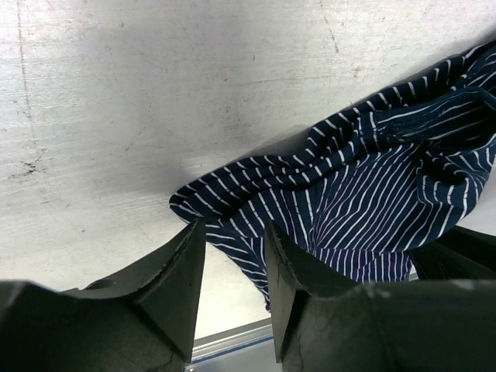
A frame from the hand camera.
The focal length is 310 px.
- How far is the striped cloth at (390, 170) laterally from where the fingertips are, in millimetres?
- 83 mm to the right
- If I'm looking through this camera, how far away is the striped cloth at (390, 170), in millimetres?
- Approx. 166 mm
